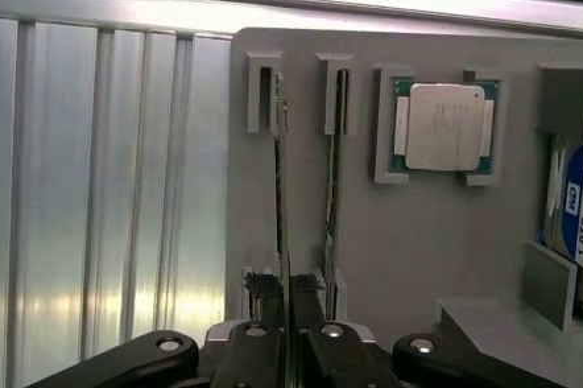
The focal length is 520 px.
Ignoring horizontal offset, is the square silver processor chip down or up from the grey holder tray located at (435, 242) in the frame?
Up.
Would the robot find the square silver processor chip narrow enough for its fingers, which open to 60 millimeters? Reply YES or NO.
YES.
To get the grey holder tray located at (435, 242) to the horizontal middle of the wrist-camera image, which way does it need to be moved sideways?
Left.
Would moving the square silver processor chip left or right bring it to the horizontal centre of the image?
Left.
